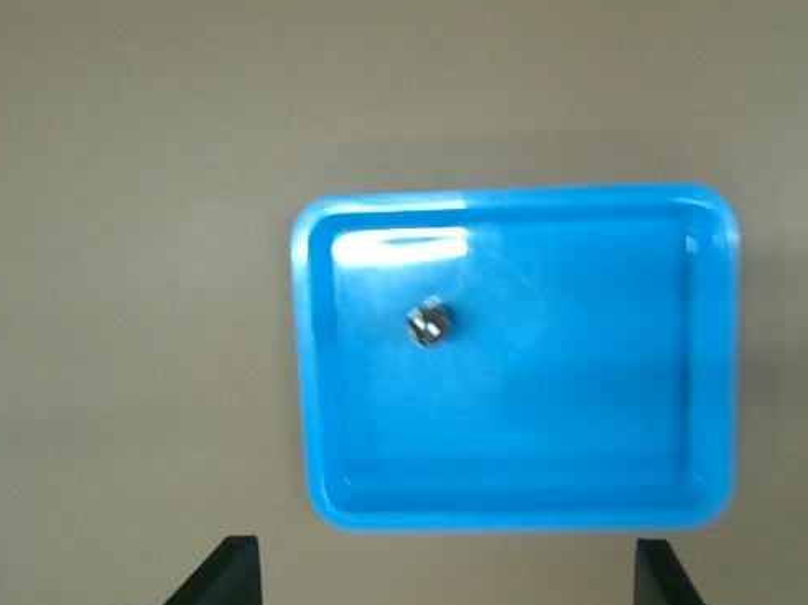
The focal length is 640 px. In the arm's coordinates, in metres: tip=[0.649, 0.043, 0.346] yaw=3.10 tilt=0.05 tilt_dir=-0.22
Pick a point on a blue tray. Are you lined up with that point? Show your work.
Blue tray: at (517, 352)
Where the gripper would land: (495, 375)
Error right in the image ~ 0.018 m
Error up in the image ~ 0.019 m
Image right, in the arm's axes = (cos(yaw), sin(yaw)) = (cos(3.10), sin(3.10)) = (-0.999, 0.042)
Image up, in the arm's axes = (-sin(yaw), cos(yaw)) = (-0.042, -0.999)
Move = error right * image right + error up * image up = 0.018 * (-0.999, 0.042) + 0.019 * (-0.042, -0.999) = (-0.019, -0.018) m
New position = tip + move = (0.649, 0.043) + (-0.019, -0.018) = (0.630, 0.025) m
Length of the move = sqrt((-0.019)**2 + (-0.018)**2) = 0.026 m
Lined up (within 0.02 m)? 0.026 >= 0.02, so no
